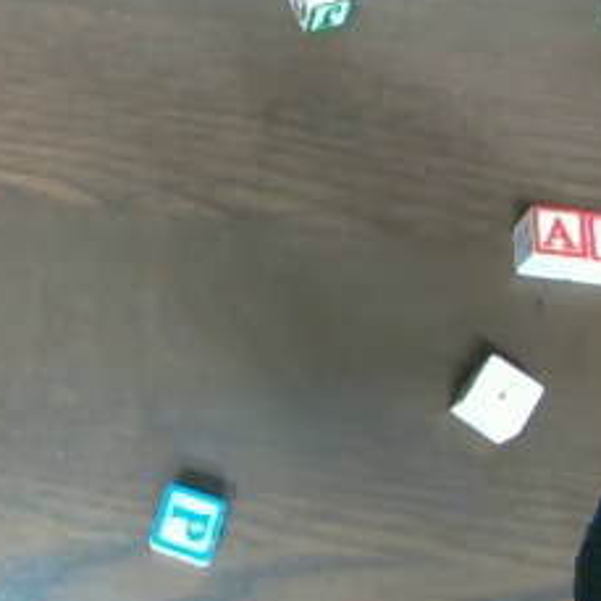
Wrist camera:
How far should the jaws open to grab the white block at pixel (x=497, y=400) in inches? Roughly 1.3 in.
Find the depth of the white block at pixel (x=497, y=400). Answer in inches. Roughly 16.9 in.
